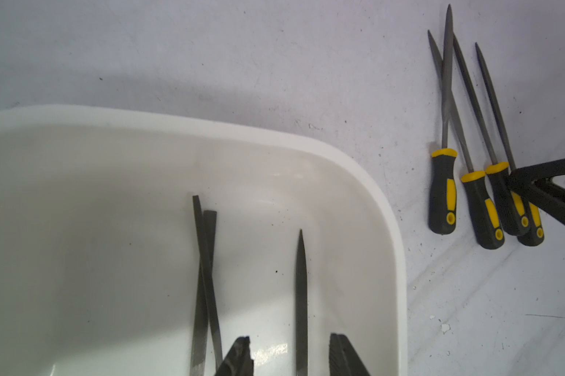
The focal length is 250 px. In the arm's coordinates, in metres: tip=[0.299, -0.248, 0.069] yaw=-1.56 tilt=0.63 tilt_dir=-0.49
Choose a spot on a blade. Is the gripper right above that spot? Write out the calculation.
Blade: at (447, 68)
Going straight down, the gripper lands at: (253, 303)
Gap right in the picture: about 0.164 m
Gap up in the picture: about 0.167 m
Picture right, in the arm's axes = (cos(yaw), sin(yaw)) = (cos(-1.56), sin(-1.56)) = (0.011, -1.000)
Picture up, in the arm's axes = (-sin(yaw), cos(yaw)) = (1.000, 0.011)
Move = gap right * picture right + gap up * picture up = 0.164 * (0.011, -1.000) + 0.167 * (1.000, 0.011) = (0.169, -0.162) m
Goal = tip + move = (0.299, -0.248) + (0.169, -0.162) = (0.468, -0.410) m
Length of the move = sqrt(0.169^2 + (-0.162)^2) = 0.234 m
Lined up (within 0.02 m)? 0.234 >= 0.02, so no
